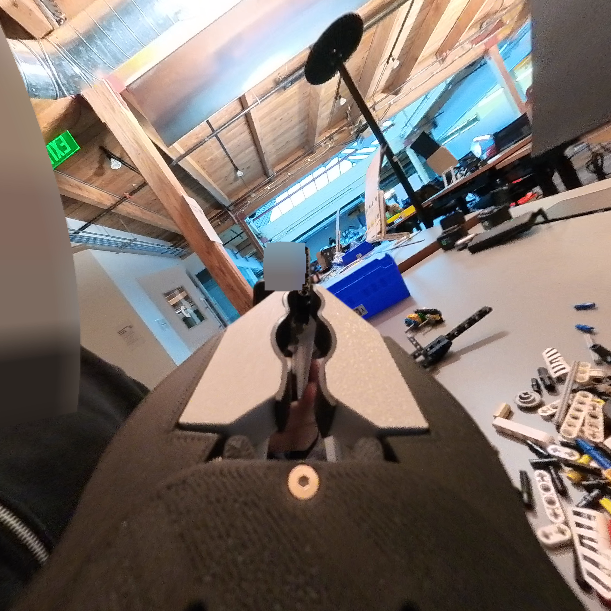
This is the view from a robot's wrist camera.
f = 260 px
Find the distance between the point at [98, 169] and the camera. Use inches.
130.6 in
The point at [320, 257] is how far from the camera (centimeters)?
322.2 cm
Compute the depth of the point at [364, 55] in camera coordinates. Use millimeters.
4512 mm
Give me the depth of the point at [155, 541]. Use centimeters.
4.3 cm
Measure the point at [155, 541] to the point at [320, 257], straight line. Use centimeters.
325.2 cm
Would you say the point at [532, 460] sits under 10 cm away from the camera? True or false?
false
